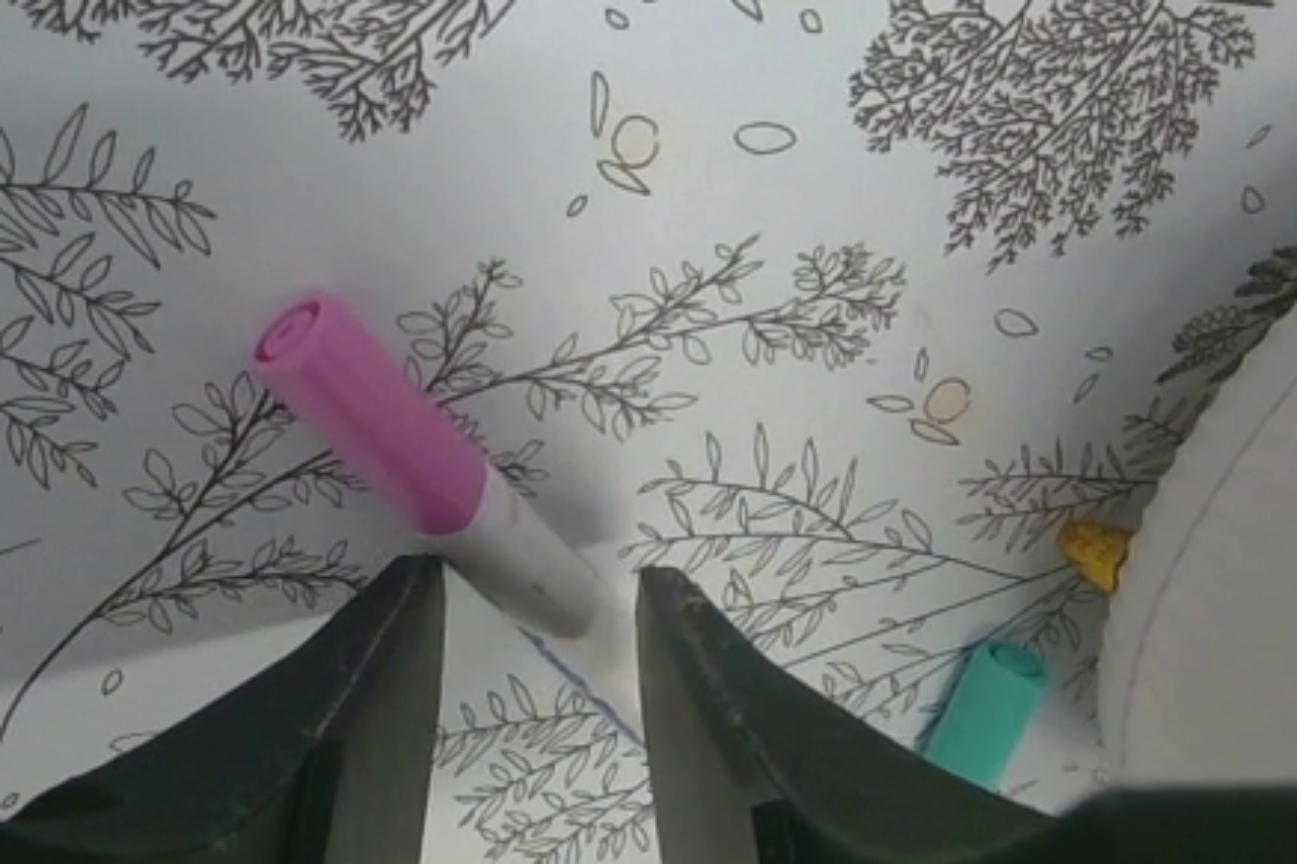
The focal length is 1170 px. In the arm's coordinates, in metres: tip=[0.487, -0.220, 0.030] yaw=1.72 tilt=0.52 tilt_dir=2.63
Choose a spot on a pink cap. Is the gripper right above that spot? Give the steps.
Pink cap: pixel (408, 452)
Where the gripper would land: (528, 576)
Error right in the picture ≈ -0.016 m
Error up in the picture ≈ 0.022 m
Picture right, in the arm's axes = (cos(yaw), sin(yaw)) = (cos(1.72), sin(1.72)) = (-0.149, 0.989)
Picture up, in the arm's axes = (-sin(yaw), cos(yaw)) = (-0.989, -0.149)
Move = error right × picture right + error up × picture up = -0.016 × (-0.149, 0.989) + 0.022 × (-0.989, -0.149) = (-0.019, -0.019) m
Goal = tip + move = (0.487, -0.220) + (-0.019, -0.019) = (0.468, -0.239) m
Length of the move = √((-0.019)² + (-0.019)²) = 0.027 m
Lined up (within 0.02 m)? 0.027 ≥ 0.02, so no
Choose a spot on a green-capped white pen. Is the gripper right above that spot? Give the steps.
Green-capped white pen: pixel (986, 714)
Where the gripper would land: (528, 576)
Error right in the picture ≈ 0.078 m
Error up in the picture ≈ -0.043 m
Picture right, in the arm's axes = (cos(yaw), sin(yaw)) = (cos(1.72), sin(1.72)) = (-0.149, 0.989)
Picture up, in the arm's axes = (-sin(yaw), cos(yaw)) = (-0.989, -0.149)
Move = error right × picture right + error up × picture up = 0.078 × (-0.149, 0.989) + (-0.043) × (-0.989, -0.149) = (0.031, 0.084) m
Goal = tip + move = (0.487, -0.220) + (0.031, 0.084) = (0.518, -0.136) m
Length of the move = √(0.031² + 0.084²) = 0.090 m
Lined up (within 0.02 m)? 0.090 ≥ 0.02, so no
